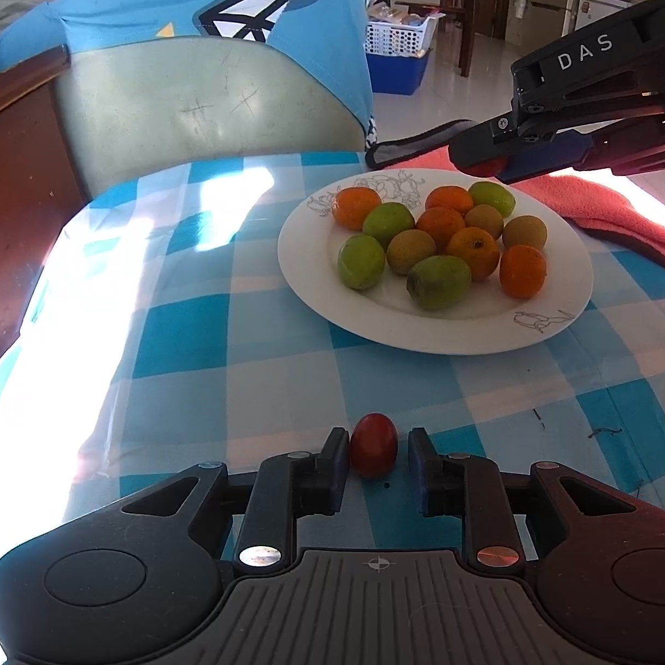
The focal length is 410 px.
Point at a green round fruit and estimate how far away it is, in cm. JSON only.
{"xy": [359, 258], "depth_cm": 22.0}
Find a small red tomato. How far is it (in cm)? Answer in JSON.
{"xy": [372, 444], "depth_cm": 14.7}
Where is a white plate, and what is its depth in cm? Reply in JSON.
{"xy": [489, 322], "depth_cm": 20.8}
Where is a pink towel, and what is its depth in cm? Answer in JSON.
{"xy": [597, 209], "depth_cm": 28.1}
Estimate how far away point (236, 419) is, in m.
0.179
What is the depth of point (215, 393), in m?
0.188
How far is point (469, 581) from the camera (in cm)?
5.4
